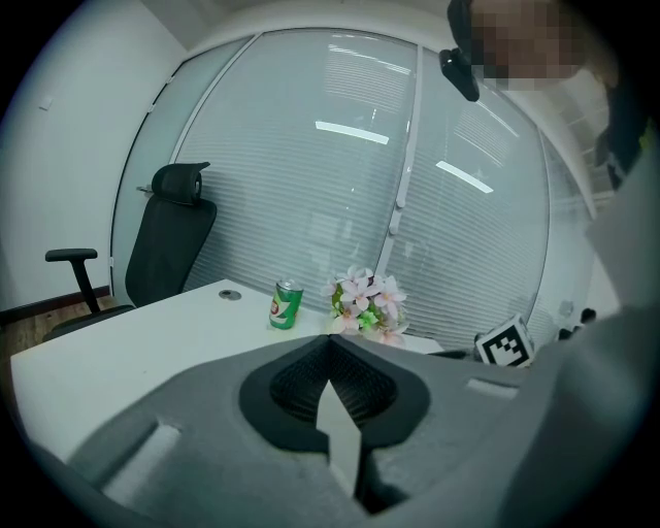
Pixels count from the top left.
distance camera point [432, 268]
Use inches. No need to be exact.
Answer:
21 in
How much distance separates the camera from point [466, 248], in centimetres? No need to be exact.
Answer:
52 cm
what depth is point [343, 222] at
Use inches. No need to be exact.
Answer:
21 in
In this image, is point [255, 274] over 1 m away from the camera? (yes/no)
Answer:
No
